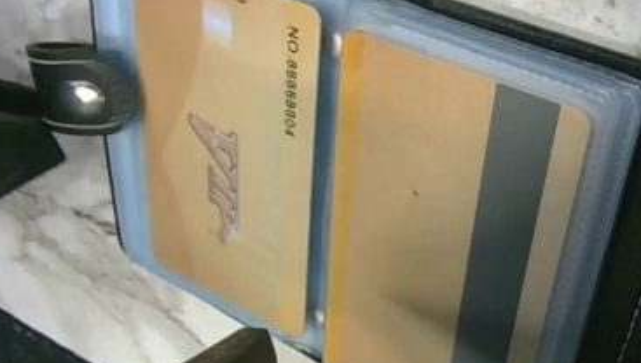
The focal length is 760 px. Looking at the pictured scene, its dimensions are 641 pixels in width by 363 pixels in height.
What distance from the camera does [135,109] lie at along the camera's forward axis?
0.207 m

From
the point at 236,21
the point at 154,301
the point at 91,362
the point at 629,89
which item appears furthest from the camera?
the point at 91,362

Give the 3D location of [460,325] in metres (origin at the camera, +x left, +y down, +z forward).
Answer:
(-0.029, 0.030, 0.157)

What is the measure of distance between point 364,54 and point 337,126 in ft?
0.059

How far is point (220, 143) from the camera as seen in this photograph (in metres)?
0.190

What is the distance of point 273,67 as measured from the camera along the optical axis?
171 millimetres

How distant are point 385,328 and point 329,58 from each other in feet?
0.200

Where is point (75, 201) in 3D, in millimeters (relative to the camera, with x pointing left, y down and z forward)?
(75, 7, 265)

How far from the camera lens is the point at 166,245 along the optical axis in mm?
220

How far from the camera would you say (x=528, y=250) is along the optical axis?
140 millimetres

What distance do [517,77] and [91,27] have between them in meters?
0.121

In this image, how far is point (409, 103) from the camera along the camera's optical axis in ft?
0.485

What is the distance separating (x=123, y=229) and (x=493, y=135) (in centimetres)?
13.1

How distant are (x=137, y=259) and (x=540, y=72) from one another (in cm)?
14.4

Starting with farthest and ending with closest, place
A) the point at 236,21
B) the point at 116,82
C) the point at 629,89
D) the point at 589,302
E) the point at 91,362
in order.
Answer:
the point at 91,362, the point at 116,82, the point at 236,21, the point at 589,302, the point at 629,89

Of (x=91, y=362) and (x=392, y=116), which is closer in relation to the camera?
(x=392, y=116)

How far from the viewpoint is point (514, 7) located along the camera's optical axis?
0.454 feet

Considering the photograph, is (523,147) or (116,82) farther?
(116,82)

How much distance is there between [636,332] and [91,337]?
0.211 m

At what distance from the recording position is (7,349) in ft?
1.135

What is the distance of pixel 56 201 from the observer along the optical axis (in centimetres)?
27.2

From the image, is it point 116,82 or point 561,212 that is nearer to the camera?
point 561,212

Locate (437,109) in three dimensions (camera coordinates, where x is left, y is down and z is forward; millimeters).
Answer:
(-22, -14, 144)
